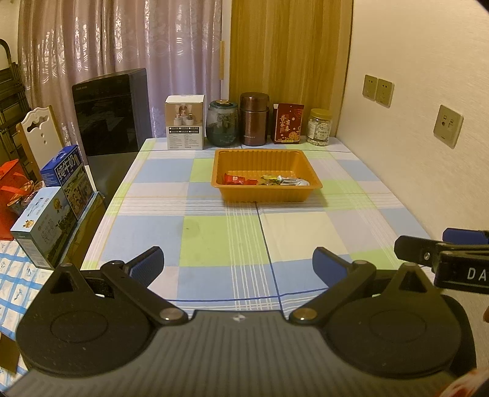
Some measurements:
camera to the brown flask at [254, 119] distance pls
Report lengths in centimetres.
About 81.2 cm from the camera.
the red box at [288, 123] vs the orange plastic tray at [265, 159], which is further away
The red box is more distant.
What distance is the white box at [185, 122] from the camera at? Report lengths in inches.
Looks like 29.7 in.
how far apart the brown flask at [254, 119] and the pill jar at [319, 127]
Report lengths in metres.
0.271 m or so.
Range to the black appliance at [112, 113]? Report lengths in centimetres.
The black appliance at [112, 113] sits about 86.9 cm away.
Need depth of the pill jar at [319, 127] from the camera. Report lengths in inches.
I'd estimate 33.6 in.
